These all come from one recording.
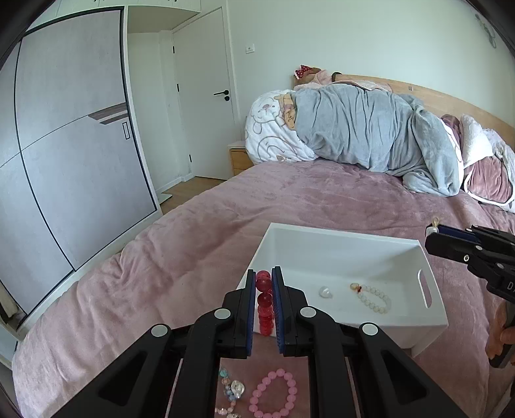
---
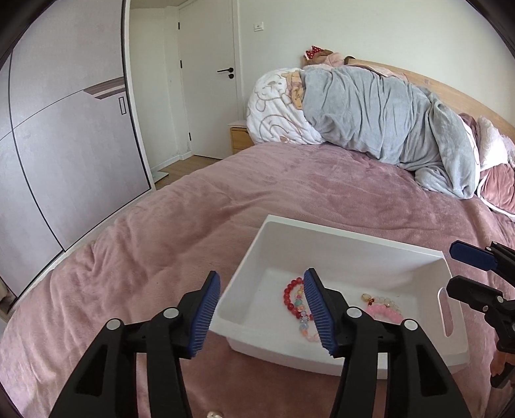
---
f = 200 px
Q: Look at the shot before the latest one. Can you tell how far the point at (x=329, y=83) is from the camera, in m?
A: 1.131 meters
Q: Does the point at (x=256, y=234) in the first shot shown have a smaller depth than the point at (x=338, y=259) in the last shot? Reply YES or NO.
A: NO
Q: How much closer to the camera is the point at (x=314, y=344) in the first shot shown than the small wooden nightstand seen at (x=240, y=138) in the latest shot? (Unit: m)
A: 1.365 meters
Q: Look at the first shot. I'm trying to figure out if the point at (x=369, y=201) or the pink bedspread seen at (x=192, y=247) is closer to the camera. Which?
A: the pink bedspread seen at (x=192, y=247)
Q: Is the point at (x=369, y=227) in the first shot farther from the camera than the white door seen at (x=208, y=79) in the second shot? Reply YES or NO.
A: NO
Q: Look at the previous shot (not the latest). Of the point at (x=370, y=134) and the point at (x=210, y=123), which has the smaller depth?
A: the point at (x=370, y=134)
